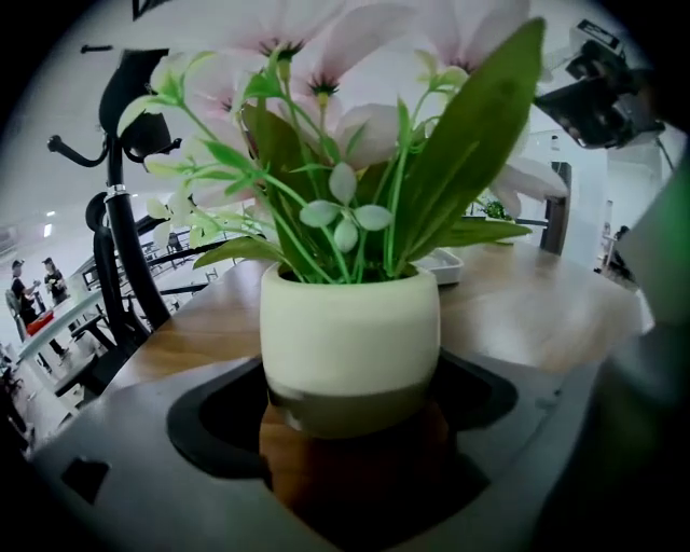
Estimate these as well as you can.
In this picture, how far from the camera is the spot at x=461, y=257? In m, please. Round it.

Approximately 0.31 m.

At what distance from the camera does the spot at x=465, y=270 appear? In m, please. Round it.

Approximately 0.25 m.

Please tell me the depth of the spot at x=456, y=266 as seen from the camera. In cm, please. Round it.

Approximately 21 cm.

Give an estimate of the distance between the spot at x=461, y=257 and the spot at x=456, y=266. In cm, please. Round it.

Approximately 13 cm.

